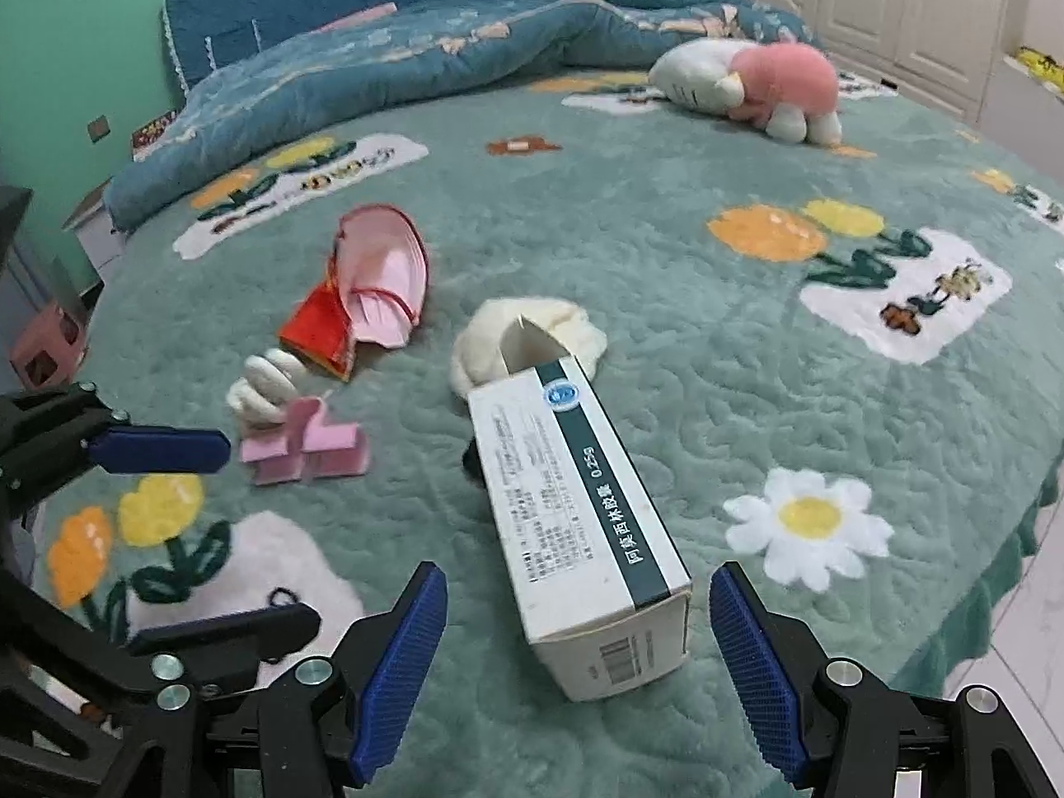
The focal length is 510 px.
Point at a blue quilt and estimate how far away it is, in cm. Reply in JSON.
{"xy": [461, 43], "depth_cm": 65.5}
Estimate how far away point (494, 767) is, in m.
0.144
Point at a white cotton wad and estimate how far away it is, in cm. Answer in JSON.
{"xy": [475, 359], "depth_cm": 25.0}
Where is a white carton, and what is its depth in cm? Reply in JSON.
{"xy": [603, 586], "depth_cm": 12.3}
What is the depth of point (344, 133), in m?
0.601
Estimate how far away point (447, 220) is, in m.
0.396
